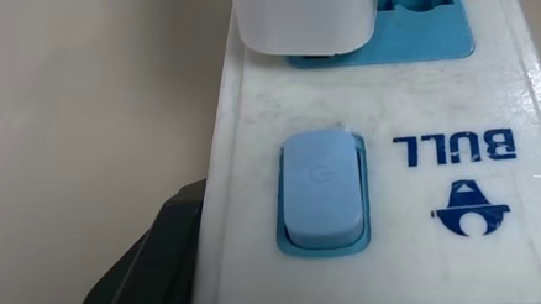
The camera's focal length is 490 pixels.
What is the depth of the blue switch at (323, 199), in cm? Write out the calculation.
Physical size ≈ 1.9 cm
Endpoints: (323, 129), (323, 256)
Apparent size = 256 - 129 = 127 px
Distance = focal length × physical size / apparent size = 490 × 1.9 / 127 = 7.3 cm
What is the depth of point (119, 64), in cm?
13.6
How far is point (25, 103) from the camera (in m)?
0.13
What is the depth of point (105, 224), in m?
0.11
